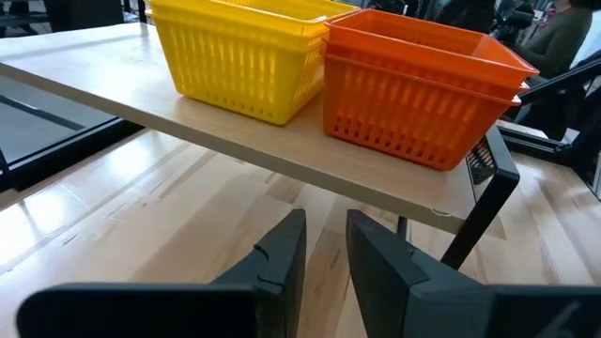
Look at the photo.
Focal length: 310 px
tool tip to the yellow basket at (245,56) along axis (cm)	10.7
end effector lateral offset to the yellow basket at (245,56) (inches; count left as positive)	1.8
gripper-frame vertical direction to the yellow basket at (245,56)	up
